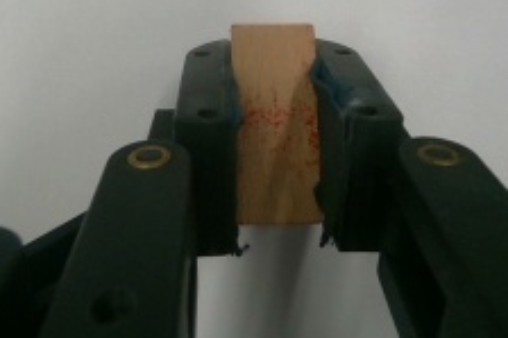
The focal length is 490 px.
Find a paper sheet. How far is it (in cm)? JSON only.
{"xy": [103, 14], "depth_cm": 11.3}
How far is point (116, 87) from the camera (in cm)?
11.0
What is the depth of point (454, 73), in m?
0.111
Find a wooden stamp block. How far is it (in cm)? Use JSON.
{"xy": [275, 123], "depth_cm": 9.6}
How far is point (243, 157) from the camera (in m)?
0.095
